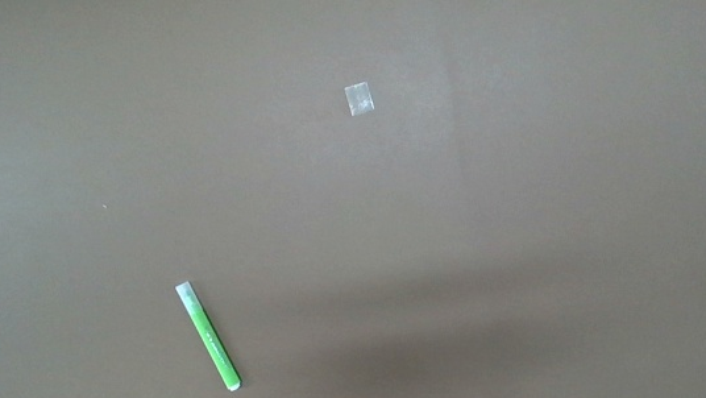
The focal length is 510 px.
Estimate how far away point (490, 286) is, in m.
0.54
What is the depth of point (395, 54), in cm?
51.0
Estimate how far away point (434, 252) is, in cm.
53.7
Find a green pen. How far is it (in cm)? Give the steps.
Position in the image: (189, 298)
Edges: (182, 284), (236, 388)
Size in the image = √((236 - 182)² + (388 - 284)²) = 117 px
True size ≈ 13.1 cm
Distance from the camera = focal length · true size / size in the image = 510 · 13.1 / 117 = 57.1 cm
